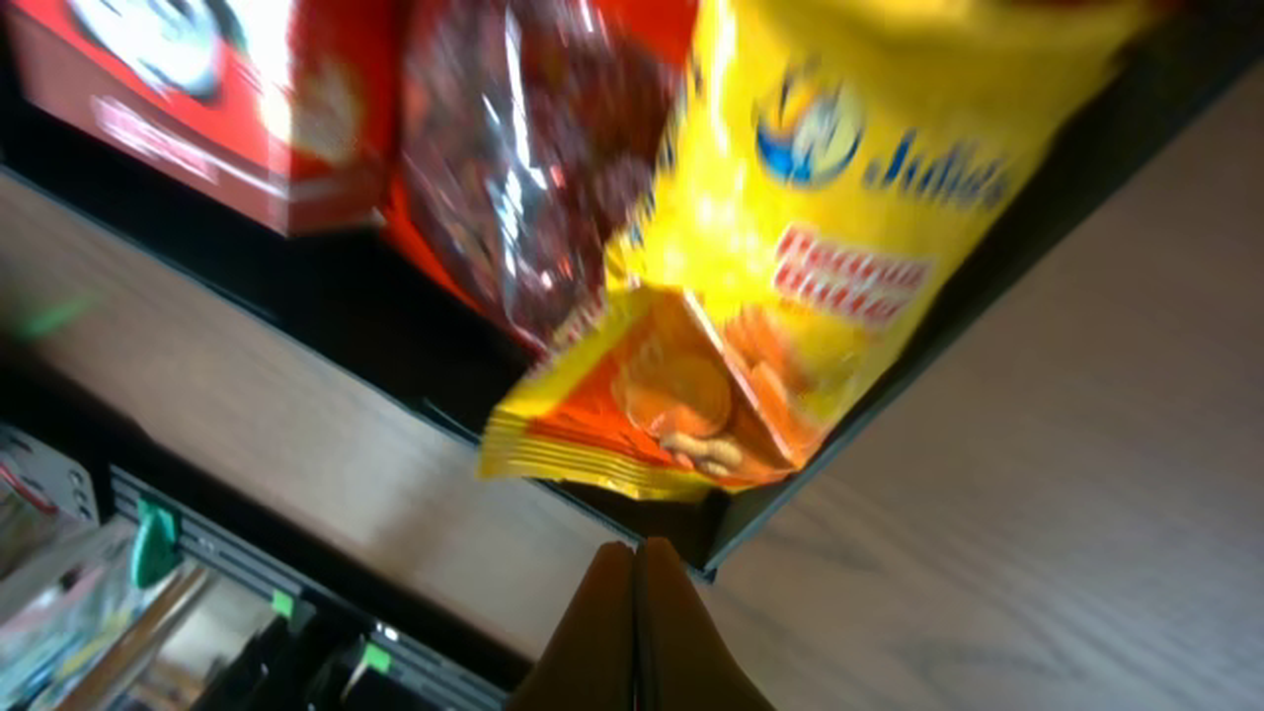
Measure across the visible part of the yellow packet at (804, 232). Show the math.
Real span ≈ 4.6 cm
Endpoints: (669, 129), (917, 319)
Span in pixels = √((917 − 669)² + (319 − 129)²) = 312 px
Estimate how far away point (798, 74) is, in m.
0.075
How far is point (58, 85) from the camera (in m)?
0.131
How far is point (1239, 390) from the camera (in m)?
0.167
